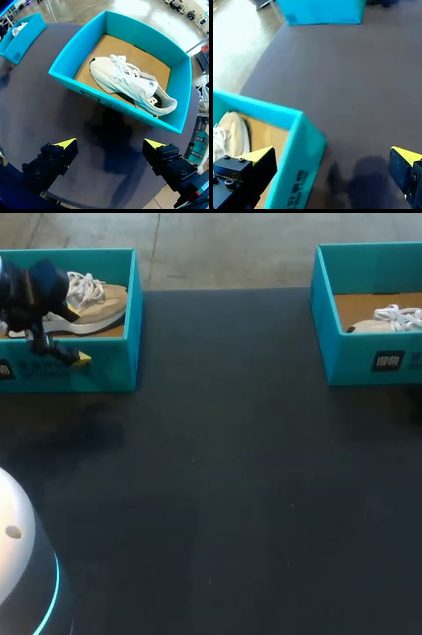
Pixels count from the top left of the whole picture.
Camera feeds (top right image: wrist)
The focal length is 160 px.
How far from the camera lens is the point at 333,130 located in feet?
1.140

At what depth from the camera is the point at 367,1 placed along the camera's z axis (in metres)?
0.559

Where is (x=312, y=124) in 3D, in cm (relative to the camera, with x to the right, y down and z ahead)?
(-0.9, 3.4, 26.2)

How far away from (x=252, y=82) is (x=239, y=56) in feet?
6.464

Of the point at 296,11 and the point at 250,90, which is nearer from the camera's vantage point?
the point at 250,90

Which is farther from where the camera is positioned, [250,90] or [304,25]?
[304,25]

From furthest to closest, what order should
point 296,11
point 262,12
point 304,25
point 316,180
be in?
point 262,12 > point 304,25 > point 296,11 > point 316,180

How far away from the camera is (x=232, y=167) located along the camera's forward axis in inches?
2.82

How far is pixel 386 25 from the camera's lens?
1.509ft

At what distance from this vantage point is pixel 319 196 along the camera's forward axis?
28.9 centimetres

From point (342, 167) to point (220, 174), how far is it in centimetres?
27.2

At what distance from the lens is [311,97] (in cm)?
40.6

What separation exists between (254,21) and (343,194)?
3152mm

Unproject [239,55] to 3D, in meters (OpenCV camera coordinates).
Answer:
(-1.208, -0.707, 2.133)

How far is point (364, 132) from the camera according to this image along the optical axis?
1.070ft

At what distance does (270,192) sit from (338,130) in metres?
0.205

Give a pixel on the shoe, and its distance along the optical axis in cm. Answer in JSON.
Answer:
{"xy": [218, 142], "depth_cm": 31.1}

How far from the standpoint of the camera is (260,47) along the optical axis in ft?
6.685
